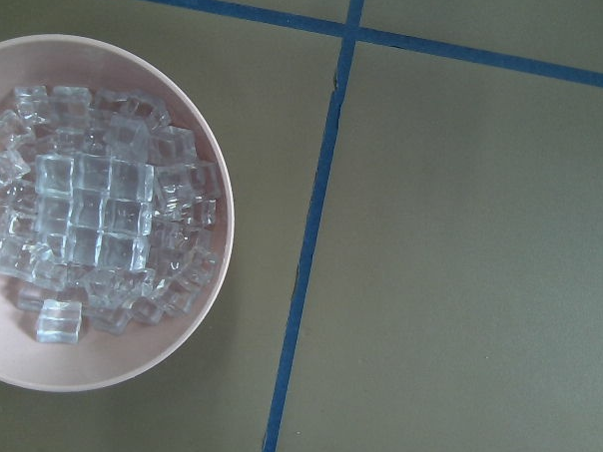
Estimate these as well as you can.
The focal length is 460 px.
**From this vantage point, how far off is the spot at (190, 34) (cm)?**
Estimated at 34.6 cm.

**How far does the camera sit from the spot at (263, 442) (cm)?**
36.3 cm or so.

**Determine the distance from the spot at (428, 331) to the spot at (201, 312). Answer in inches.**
That's roughly 7.2 in.

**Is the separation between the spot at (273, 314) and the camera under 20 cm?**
No

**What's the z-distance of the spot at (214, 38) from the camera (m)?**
About 0.346 m.

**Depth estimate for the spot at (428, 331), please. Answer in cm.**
35.5 cm, roughly.

